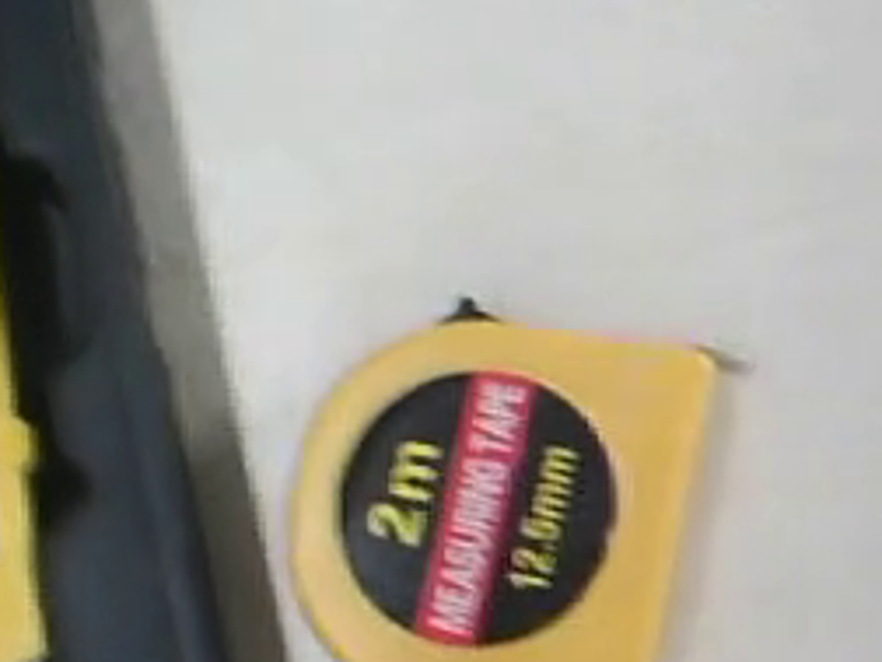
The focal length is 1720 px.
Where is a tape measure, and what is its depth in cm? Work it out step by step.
Location: (495, 485)
Edges: (303, 478), (677, 553)
Size in pixels = √((677 - 303)² + (553 - 478)²) = 381 px
Physical size ≈ 5.6 cm
Depth = focal length · physical size / size in pixels = 1720 · 5.6 / 381 = 25.3 cm
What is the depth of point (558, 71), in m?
0.28
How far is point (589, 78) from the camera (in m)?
0.28
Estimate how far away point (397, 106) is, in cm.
28.7
